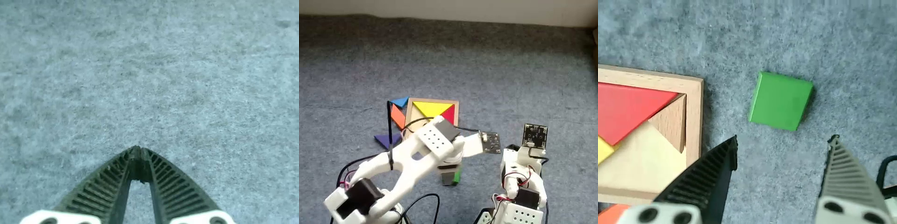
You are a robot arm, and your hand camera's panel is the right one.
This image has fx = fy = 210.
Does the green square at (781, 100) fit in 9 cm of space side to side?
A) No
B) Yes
B

